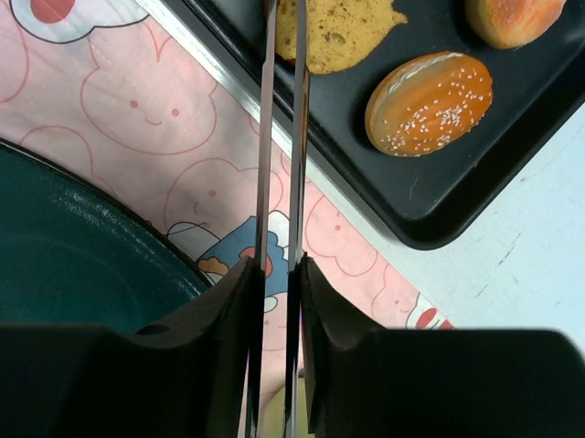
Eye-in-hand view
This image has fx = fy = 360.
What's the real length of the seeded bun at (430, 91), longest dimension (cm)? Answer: about 7.7 cm
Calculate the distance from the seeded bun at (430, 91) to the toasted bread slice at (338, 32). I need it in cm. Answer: about 5.9 cm
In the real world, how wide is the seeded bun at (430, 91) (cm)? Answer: about 5.3 cm
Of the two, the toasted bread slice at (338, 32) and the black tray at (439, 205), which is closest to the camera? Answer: the toasted bread slice
